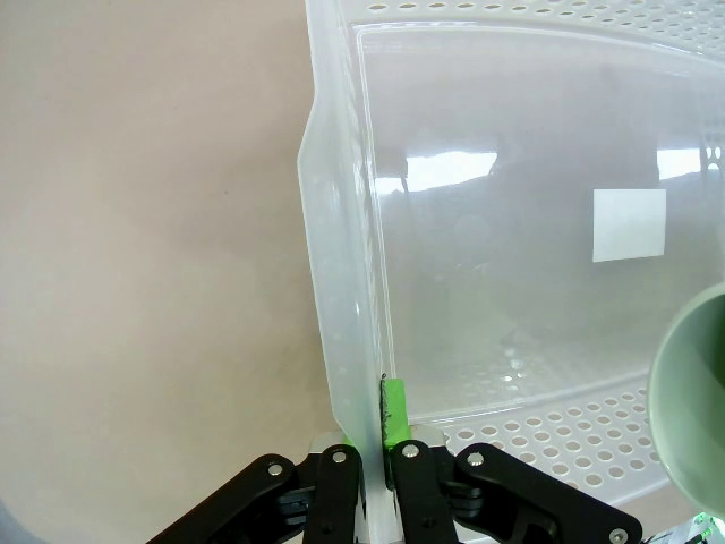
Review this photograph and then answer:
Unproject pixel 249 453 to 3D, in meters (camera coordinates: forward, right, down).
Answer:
(0.228, -0.068, 0.107)

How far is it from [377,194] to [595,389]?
16.4 centimetres

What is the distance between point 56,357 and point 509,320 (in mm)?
286

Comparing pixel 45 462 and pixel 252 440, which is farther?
pixel 45 462

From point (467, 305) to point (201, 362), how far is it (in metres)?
0.146

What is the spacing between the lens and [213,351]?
0.211 m

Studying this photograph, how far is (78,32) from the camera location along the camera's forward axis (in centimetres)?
16.8

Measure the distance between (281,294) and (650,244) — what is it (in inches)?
7.90

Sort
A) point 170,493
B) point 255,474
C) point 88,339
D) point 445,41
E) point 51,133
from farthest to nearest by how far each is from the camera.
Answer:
point 170,493 → point 88,339 → point 51,133 → point 445,41 → point 255,474

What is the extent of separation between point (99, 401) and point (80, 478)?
0.101 m

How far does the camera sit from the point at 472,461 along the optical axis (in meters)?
0.092

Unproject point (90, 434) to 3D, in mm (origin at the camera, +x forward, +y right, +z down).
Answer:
(237, -197, 114)

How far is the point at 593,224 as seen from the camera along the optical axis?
185 millimetres

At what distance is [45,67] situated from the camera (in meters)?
0.174

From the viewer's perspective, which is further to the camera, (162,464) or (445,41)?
(162,464)

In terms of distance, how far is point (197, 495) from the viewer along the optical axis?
241mm

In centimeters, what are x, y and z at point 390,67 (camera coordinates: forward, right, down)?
(16.8, 1.3, -9.5)

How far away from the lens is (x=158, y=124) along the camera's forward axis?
18.2 centimetres

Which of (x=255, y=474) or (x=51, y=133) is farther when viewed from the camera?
(x=51, y=133)

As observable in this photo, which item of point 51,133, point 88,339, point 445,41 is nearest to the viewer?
point 445,41

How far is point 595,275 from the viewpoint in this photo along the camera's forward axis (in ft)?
0.624

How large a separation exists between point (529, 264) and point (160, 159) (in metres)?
0.193

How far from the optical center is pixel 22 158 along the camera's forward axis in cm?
18.9
